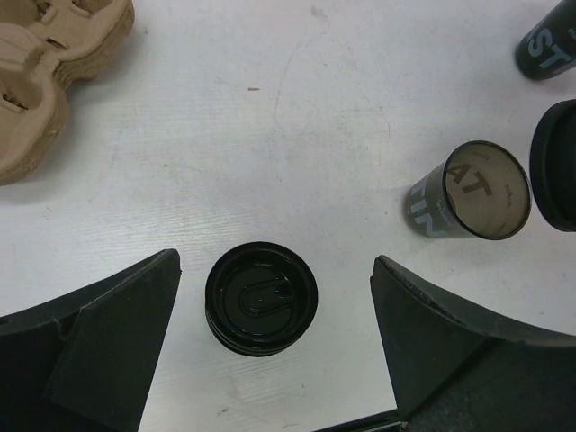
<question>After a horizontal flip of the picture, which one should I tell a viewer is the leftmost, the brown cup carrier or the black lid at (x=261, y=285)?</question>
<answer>the black lid</answer>
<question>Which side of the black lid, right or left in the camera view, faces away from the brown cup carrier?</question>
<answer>right</answer>
